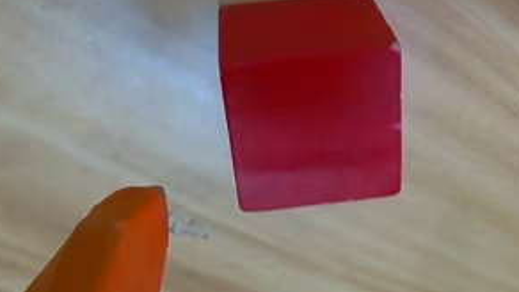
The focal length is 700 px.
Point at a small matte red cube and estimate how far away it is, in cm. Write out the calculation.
Position in the image: (311, 64)
Edge pixels: (226, 110), (401, 91)
Apparent size = √((401 - 226)² + (110 - 91)²) = 176 px
Actual size ≈ 3.9 cm
Depth = focal length · actual size / apparent size = 700 · 3.9 / 176 = 15.5 cm
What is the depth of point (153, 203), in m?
0.131
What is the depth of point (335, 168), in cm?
16.6
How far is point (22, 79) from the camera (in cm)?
18.7
